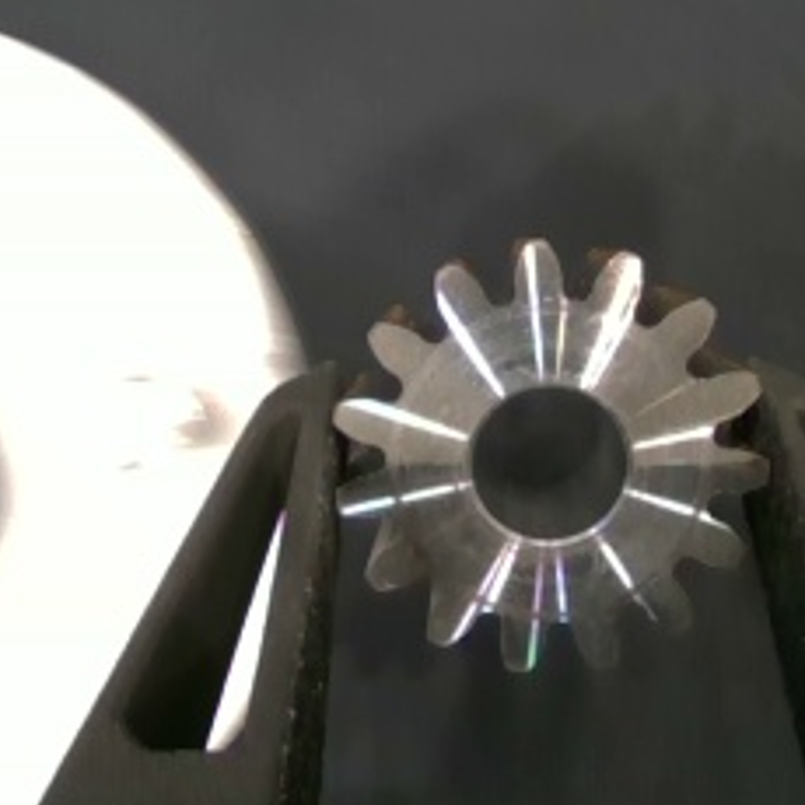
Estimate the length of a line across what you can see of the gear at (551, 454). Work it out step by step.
Actual span ≈ 3.6 cm
Edge pixels: (534, 242), (565, 622)
Apparent span = √((565 − 534)² + (622 − 242)²) = 381 px
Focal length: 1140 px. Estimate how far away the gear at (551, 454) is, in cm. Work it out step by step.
Distance from the camera = focal length × actual span / apparent span = 1140 × 3.6 / 381 = 10.8 cm
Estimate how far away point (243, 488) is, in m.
0.100
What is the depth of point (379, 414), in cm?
10.8
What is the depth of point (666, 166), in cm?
16.5
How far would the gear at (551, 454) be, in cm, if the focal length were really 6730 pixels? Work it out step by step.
Distance from the camera = focal length × actual span / apparent span = 6730 × 3.6 / 381 = 63.6 cm
